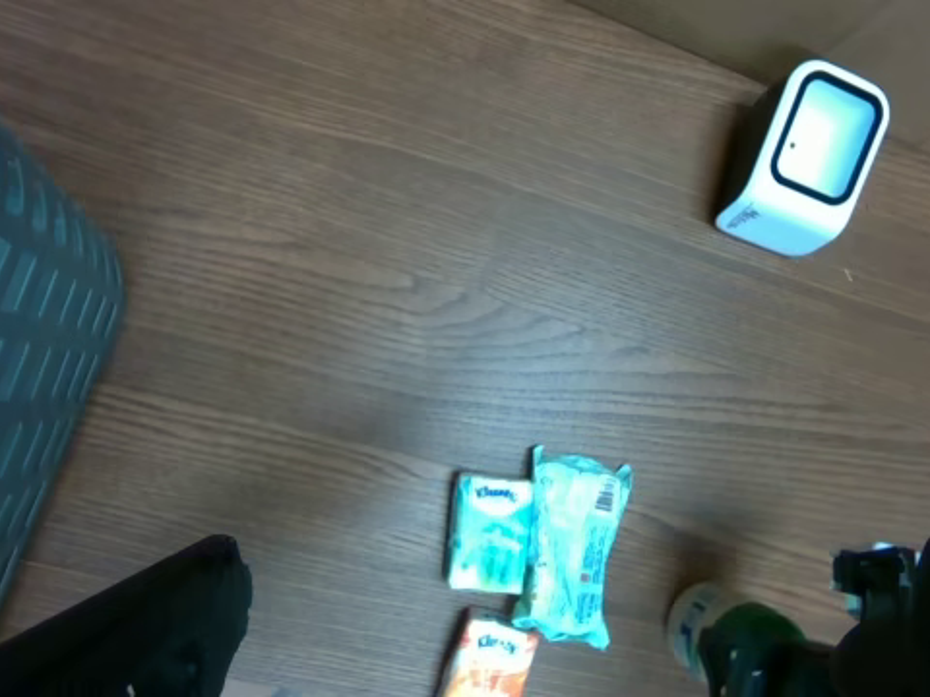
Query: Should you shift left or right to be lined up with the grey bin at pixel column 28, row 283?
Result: left
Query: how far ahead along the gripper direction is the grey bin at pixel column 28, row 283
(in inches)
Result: 7.0 in
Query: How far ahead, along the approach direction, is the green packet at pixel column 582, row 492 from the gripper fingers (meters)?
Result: 0.284 m
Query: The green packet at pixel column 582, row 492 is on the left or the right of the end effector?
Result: right
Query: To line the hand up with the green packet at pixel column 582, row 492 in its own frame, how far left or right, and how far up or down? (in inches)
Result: 0.8 in to the right / 8.4 in down
